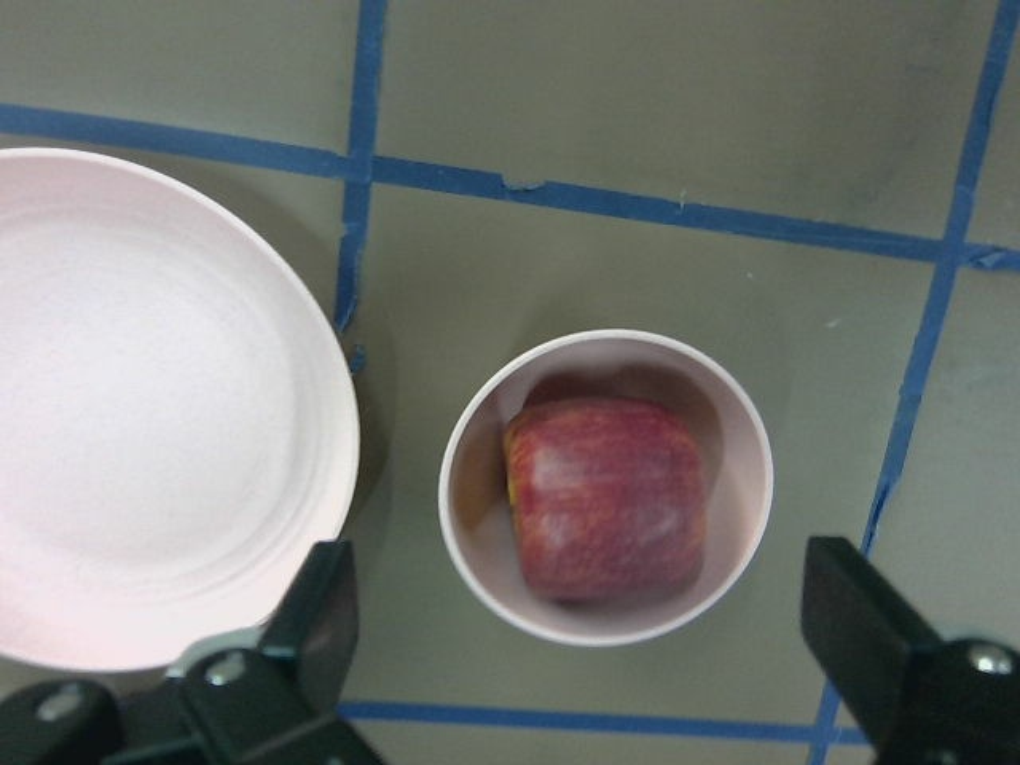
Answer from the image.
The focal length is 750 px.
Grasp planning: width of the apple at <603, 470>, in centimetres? 6.5 centimetres
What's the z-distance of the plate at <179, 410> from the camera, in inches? 11.3 inches
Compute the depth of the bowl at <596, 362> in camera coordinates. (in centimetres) 28.1 centimetres
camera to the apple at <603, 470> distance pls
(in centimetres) 24.4 centimetres
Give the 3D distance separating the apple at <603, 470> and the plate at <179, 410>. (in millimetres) 165 millimetres
